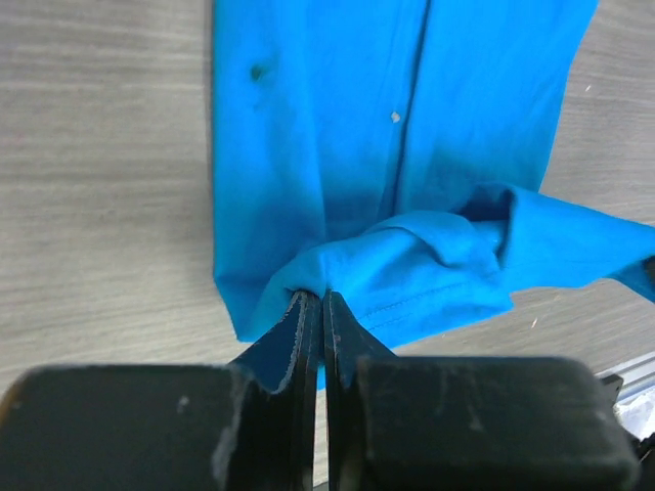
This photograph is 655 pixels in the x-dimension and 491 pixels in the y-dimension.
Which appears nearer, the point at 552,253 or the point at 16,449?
the point at 16,449

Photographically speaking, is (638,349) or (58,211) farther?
(638,349)

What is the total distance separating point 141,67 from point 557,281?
0.226 metres

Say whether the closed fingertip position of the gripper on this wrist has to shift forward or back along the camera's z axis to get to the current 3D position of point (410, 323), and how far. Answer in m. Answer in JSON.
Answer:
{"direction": "forward", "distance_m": 0.030}

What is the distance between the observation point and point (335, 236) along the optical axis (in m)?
0.212

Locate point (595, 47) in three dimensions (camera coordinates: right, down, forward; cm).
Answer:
(18.0, -13.5, 26.8)

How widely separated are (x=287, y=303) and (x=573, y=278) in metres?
0.162

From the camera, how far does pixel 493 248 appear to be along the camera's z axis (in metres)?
0.196

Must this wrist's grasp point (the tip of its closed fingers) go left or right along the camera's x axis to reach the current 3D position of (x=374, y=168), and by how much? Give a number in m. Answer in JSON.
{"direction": "right", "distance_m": 0.027}

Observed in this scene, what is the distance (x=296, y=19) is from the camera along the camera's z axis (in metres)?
0.163

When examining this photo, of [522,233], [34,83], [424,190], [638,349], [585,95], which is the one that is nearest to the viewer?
[34,83]

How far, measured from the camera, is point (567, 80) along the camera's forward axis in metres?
0.257

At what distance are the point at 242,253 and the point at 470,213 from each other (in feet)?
0.420

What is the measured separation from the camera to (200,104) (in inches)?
6.67

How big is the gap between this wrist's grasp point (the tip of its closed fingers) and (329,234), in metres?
0.066

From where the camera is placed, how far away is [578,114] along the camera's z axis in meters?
0.283

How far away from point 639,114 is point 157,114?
0.357m

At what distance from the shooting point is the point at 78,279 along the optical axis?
171 mm

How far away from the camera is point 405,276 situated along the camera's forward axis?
172 millimetres

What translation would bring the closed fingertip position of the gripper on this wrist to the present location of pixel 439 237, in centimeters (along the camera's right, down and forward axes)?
(5.2, -2.3, 2.7)

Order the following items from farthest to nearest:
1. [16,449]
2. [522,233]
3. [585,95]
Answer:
1. [585,95]
2. [522,233]
3. [16,449]

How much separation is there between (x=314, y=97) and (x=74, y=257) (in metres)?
0.126

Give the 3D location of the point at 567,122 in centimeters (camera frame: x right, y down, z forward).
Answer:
(16.9, -8.9, 28.1)

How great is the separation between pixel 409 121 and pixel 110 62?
0.457ft

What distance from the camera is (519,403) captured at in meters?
0.032

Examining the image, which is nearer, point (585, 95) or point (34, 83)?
point (34, 83)

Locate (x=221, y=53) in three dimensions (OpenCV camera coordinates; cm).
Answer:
(-4.3, -7.8, 16.1)
